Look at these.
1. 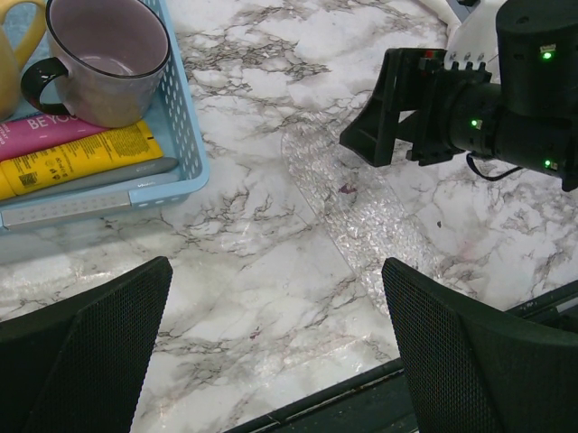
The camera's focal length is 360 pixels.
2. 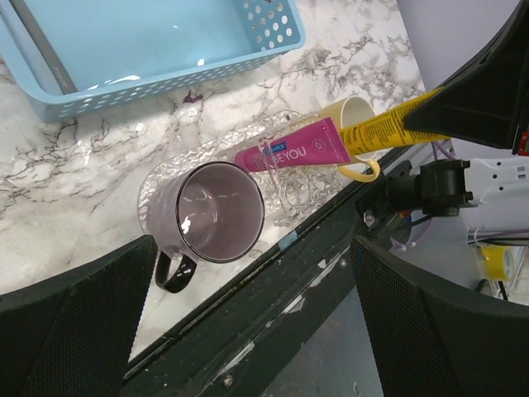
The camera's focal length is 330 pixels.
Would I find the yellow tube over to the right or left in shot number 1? left
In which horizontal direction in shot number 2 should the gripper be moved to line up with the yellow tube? right
